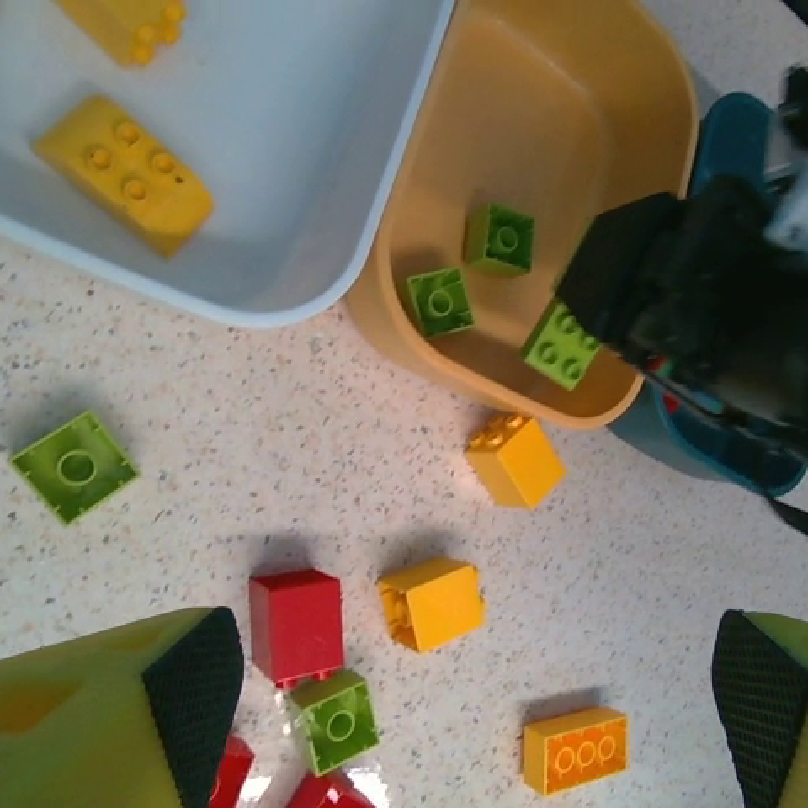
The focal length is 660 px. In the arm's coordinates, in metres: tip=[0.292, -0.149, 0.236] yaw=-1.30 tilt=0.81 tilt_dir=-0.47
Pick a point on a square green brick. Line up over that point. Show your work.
Square green brick: at (76, 463)
Spot straight below the gripper: (174, 522)
Gap right in the picture ≈ -0.039 m
Gap up in the picture ≈ 0.025 m
Picture right, in the arm's axes = (cos(yaw), sin(yaw)) = (cos(-1.30), sin(-1.30)) = (0.267, -0.964)
Picture up, in the arm's axes = (-sin(yaw), cos(yaw)) = (0.964, 0.267)
Move = gap right * picture right + gap up * picture up = -0.039 * (0.267, -0.964) + 0.025 * (0.964, 0.267) = (0.014, 0.044) m
Target = tip + move = (0.292, -0.149) + (0.014, 0.044) = (0.306, -0.105) m
Distance to move = sqrt(0.014^2 + 0.044^2) = 0.046 m
Lined up to begin with (within 0.02 m)? 0.046 >= 0.02, so no
